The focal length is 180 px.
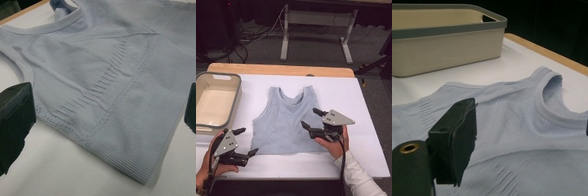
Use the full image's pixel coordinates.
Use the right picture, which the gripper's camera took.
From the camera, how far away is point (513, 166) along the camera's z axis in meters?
0.168

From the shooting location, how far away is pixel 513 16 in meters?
1.395

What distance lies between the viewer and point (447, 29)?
336 mm

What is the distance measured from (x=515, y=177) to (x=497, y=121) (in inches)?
3.03

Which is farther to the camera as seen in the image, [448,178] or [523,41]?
[523,41]

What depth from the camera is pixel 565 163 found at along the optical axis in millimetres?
173

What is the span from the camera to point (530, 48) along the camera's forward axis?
0.567 meters

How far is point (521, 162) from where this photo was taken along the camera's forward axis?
0.172 metres

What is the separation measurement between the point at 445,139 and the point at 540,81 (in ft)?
0.839

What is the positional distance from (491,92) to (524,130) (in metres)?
0.086

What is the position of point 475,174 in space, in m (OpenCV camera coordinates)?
(-0.012, 0.069, 0.163)

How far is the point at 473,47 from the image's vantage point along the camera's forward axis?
1.274 feet

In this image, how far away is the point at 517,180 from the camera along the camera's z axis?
16.0cm

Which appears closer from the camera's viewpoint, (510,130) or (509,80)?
(510,130)

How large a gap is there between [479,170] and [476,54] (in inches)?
11.43

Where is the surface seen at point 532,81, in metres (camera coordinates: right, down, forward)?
(0.076, -0.028, 0.307)

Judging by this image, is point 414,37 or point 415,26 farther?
point 415,26
